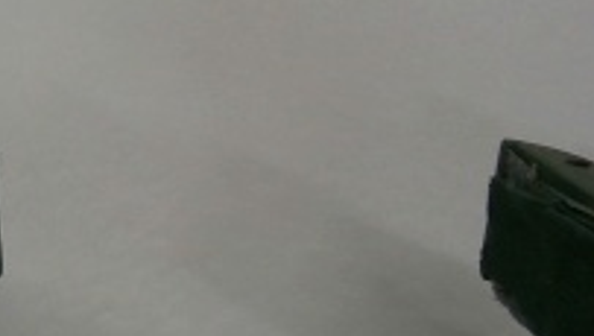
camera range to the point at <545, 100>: 14.6 centimeters.
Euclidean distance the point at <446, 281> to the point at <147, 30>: 8.9 centimeters.
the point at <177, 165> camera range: 14.1 centimeters.
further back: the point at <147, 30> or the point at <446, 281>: The point at <147, 30>.
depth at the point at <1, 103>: 14.7 centimeters.
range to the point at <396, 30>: 15.3 centimeters.
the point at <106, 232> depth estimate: 13.6 centimeters.
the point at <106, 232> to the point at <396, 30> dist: 8.1 centimeters.
